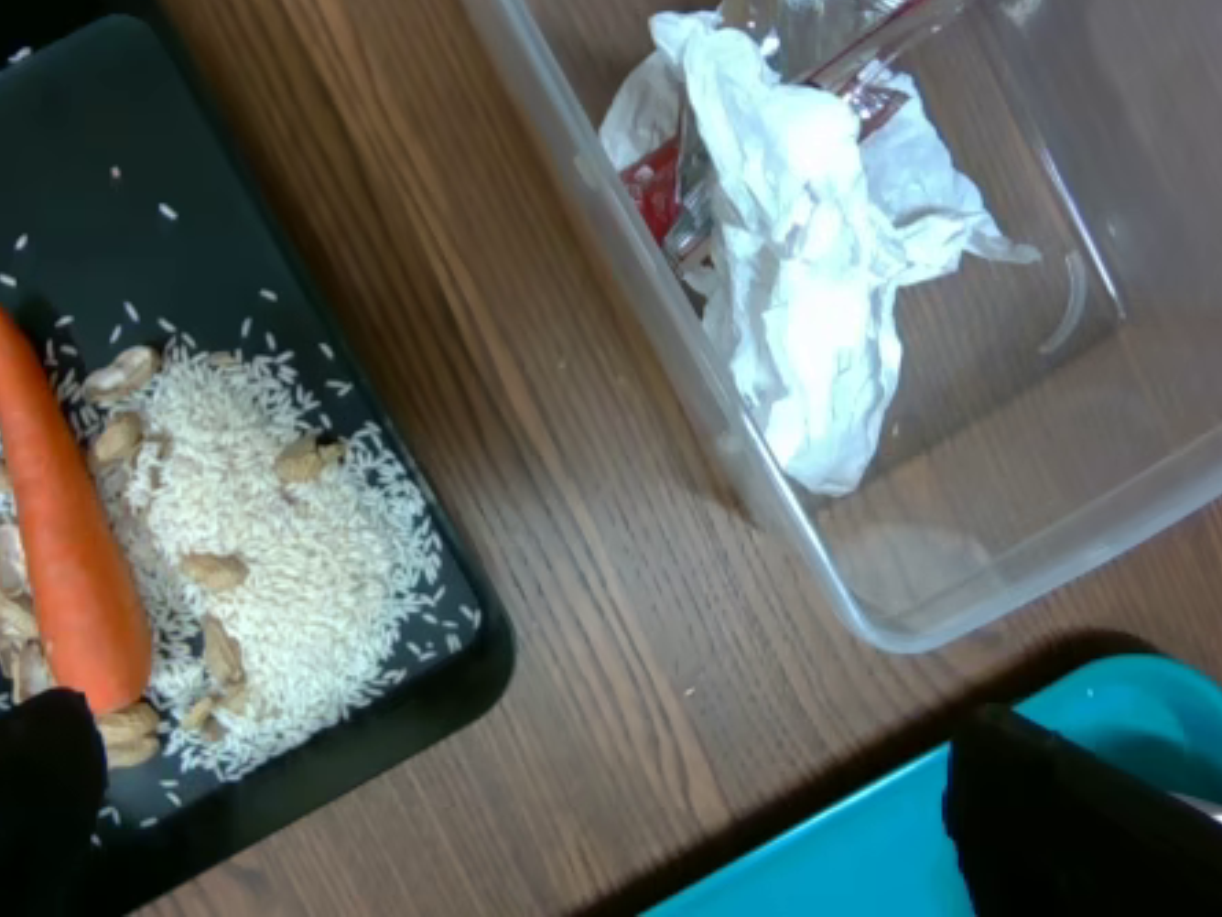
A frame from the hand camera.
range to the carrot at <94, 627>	28.1 cm
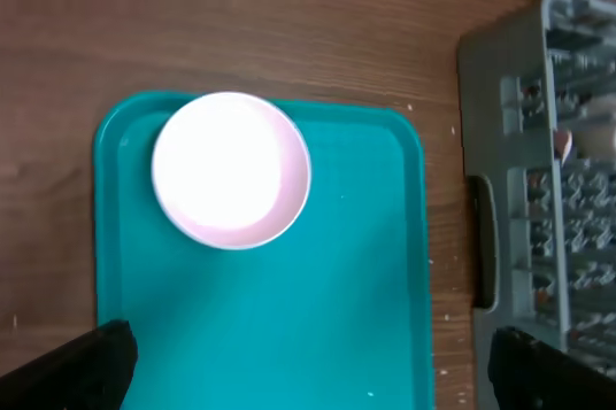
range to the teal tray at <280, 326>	34.1 cm
